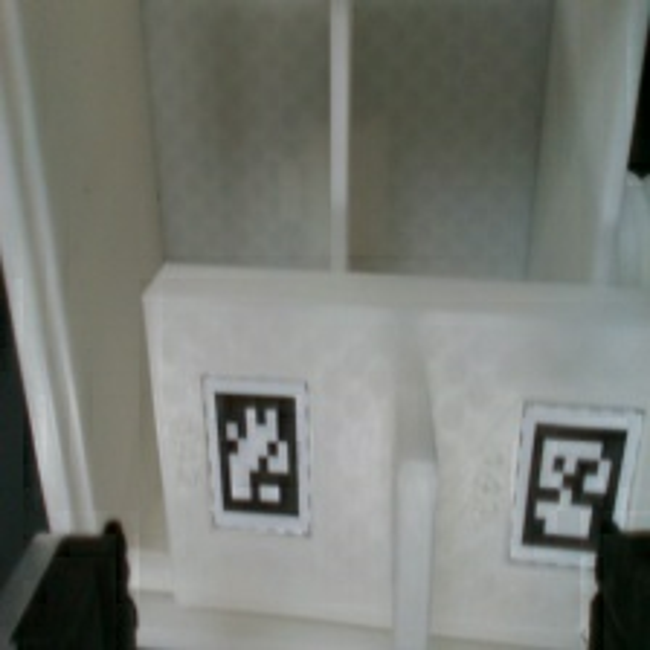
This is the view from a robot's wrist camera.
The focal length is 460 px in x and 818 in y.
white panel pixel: column 378, row 364
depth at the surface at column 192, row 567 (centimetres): 12.7
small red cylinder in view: 0.
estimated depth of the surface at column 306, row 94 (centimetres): 14.5
